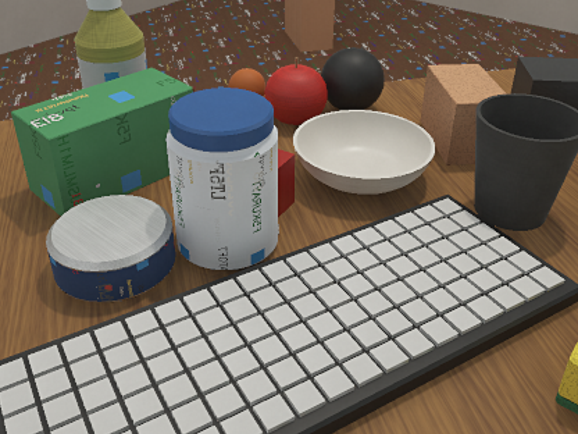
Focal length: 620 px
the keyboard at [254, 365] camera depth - 35.8 centimetres
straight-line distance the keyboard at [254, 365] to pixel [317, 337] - 4.3 centimetres
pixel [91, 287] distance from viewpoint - 40.8 centimetres
